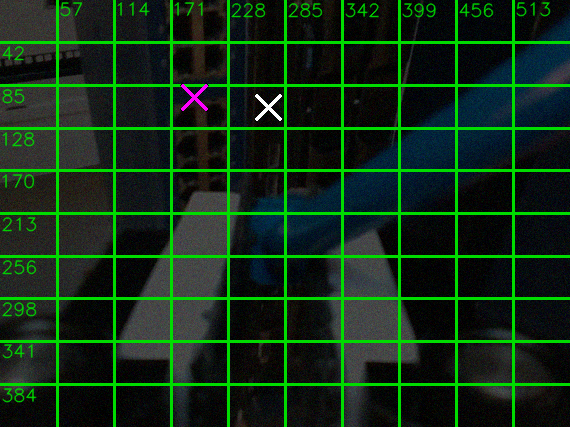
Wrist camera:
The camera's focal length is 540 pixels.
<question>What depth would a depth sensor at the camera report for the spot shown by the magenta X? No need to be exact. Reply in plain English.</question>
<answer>257 millimeters, roughly.</answer>
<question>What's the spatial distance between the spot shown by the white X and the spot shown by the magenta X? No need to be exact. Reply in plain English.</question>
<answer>Around 36 millimeters, point to point.</answer>
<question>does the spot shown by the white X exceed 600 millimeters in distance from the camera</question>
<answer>No.</answer>
